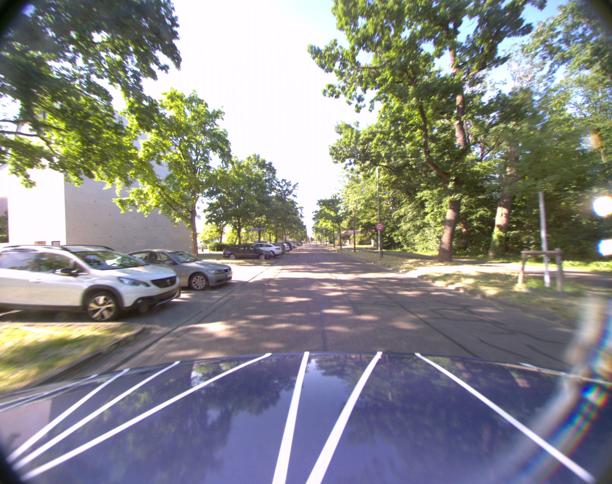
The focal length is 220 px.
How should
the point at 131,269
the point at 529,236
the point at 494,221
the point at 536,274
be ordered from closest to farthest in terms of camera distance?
the point at 131,269 → the point at 536,274 → the point at 529,236 → the point at 494,221

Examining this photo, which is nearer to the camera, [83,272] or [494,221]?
[83,272]

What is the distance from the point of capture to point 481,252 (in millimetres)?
16957

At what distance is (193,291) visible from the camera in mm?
7199

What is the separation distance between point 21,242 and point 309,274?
27.7 metres

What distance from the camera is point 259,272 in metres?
12.7

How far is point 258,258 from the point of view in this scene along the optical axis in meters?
19.3

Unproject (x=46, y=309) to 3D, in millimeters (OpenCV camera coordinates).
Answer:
(-5131, 1329, 4292)

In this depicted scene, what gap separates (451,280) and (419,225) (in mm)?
16912

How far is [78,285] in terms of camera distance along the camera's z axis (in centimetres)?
432

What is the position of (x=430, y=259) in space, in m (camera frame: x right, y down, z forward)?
(9.66, 1.36, 16.58)

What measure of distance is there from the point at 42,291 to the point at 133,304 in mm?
1726

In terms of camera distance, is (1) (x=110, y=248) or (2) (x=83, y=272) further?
(1) (x=110, y=248)

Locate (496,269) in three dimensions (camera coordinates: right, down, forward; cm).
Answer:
(954, 137, 1063)

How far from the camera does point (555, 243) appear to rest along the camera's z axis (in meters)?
12.3

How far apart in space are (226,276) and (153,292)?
9.99 ft

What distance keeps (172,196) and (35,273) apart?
13.0 metres

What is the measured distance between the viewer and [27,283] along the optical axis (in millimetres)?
4345

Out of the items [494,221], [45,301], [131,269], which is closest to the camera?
[45,301]

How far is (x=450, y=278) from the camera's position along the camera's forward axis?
336 inches

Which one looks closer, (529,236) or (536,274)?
(536,274)

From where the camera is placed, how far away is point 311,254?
28.1 meters

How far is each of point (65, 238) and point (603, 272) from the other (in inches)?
1354
